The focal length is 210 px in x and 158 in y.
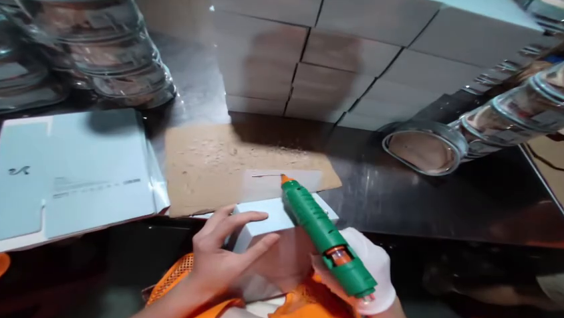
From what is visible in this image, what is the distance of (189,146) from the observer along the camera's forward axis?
45.7 cm

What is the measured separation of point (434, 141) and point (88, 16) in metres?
0.64

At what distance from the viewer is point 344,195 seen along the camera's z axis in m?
0.44

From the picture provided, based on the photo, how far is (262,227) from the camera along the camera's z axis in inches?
9.86

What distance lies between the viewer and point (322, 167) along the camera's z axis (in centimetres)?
46.3

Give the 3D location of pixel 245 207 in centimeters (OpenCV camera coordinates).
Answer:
(-4.8, 8.5, 28.1)

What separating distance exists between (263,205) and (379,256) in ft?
0.53

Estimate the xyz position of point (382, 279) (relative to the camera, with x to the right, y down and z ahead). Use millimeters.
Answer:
(114, 180, 232)

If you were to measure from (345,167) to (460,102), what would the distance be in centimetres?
72.3

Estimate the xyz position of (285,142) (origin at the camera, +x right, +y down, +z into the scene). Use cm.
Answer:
(1.0, -4.9, 49.1)

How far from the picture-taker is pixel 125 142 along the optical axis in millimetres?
412

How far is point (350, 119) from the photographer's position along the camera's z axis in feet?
1.67

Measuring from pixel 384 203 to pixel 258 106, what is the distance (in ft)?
1.31

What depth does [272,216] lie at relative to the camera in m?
0.27

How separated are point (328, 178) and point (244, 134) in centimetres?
22.9

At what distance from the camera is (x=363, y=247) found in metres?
0.24

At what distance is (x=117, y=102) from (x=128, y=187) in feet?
0.95

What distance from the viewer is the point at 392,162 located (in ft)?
1.69
